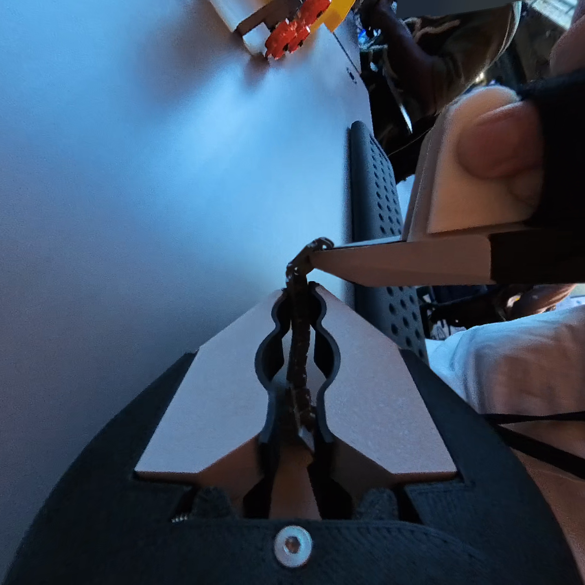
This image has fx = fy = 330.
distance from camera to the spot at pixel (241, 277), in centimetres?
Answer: 18.7 centimetres
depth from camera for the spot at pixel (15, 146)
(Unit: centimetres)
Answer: 12.6 centimetres
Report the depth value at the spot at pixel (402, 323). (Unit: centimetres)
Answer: 28.4 centimetres
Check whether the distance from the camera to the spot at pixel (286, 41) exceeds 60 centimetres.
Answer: no
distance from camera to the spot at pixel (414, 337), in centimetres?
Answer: 29.4 centimetres
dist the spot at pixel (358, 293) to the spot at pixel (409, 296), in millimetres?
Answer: 79 millimetres
